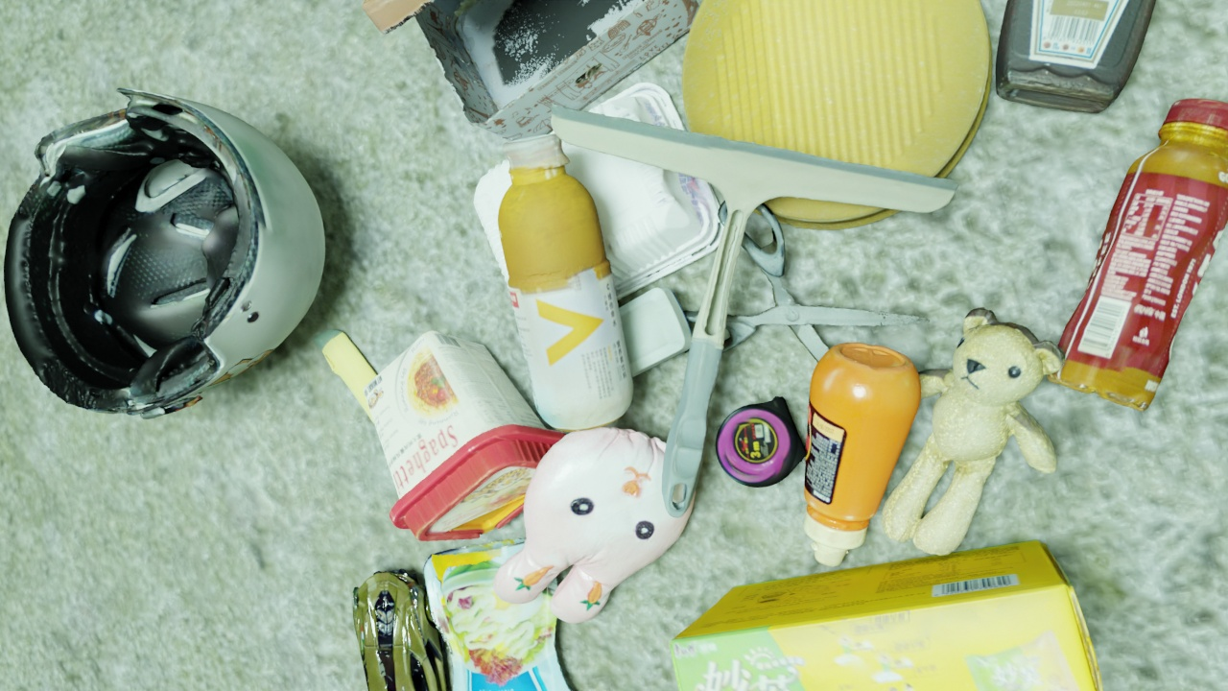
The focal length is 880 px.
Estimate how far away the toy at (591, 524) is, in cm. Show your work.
Edges: (634, 430), (565, 622)
Physical span ≈ 14.3 cm
Span in pixels = √((634 − 565)² + (622 − 430)²) = 204 px
Depth = focal length × physical span ÷ span in pixels = 880 × 14.3 ÷ 204 = 61.7 cm
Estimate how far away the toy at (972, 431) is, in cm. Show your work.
Edges: (994, 314), (927, 554)
Physical span ≈ 15.4 cm
Span in pixels = √((994 − 927)² + (554 − 314)²) = 249 px
Depth = focal length × physical span ÷ span in pixels = 880 × 15.4 ÷ 249 = 54.4 cm
